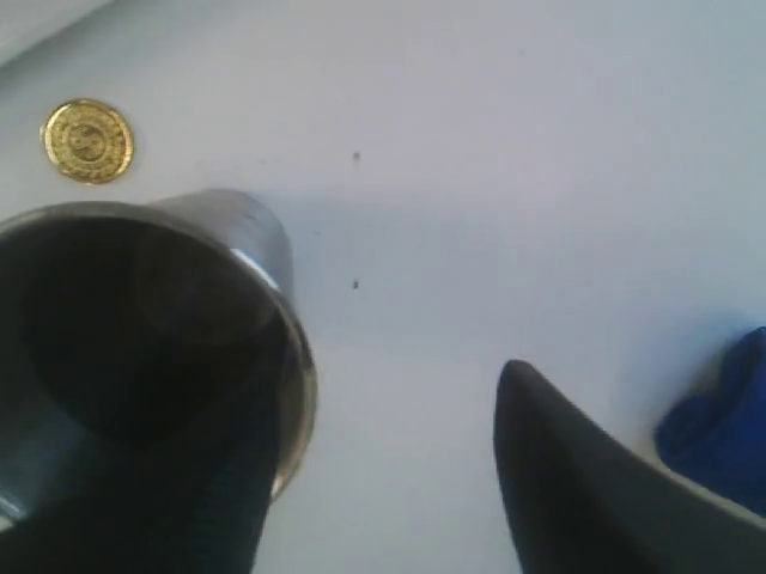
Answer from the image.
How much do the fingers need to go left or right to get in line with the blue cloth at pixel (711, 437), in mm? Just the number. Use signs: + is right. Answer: 144
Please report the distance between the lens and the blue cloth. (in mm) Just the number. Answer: 260
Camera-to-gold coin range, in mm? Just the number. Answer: 237
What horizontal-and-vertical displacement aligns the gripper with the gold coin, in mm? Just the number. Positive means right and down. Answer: -117, -38
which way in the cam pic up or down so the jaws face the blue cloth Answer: down
